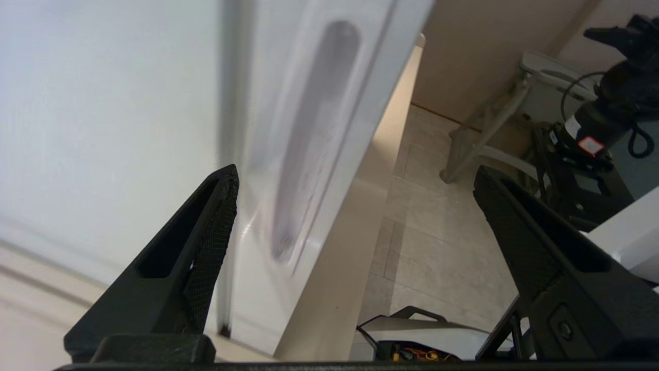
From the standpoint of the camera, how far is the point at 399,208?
1738 millimetres

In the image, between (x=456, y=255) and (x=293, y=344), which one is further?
(x=456, y=255)

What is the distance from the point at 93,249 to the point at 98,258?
0.015 metres

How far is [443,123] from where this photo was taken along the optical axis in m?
2.319

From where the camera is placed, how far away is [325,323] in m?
0.344

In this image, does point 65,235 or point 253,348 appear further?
point 253,348

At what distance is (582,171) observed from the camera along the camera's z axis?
59.4 centimetres

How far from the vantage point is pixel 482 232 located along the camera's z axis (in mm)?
1780

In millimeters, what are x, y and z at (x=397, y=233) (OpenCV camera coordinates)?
(333, 206, 1630)

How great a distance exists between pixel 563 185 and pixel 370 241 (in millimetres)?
381

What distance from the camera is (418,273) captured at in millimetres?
1516

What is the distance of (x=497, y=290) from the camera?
5.201 feet

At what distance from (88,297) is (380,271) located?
1278mm

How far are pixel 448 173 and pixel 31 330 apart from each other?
190.6cm

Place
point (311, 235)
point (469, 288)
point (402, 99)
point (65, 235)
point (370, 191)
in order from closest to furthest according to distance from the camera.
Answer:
1. point (311, 235)
2. point (65, 235)
3. point (370, 191)
4. point (402, 99)
5. point (469, 288)

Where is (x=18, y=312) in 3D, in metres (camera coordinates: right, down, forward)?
(-0.261, 0.102, 0.283)

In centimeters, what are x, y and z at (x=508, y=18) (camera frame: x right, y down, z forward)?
(86.9, -83.1, 160.6)

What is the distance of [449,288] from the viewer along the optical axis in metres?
1.516

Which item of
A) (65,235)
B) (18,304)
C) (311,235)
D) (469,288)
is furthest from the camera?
(469,288)

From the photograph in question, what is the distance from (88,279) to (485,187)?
1.037ft

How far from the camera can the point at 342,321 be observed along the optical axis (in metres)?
0.351

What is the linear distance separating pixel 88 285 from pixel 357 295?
25.7 cm

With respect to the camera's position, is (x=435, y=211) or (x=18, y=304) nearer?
(x=18, y=304)
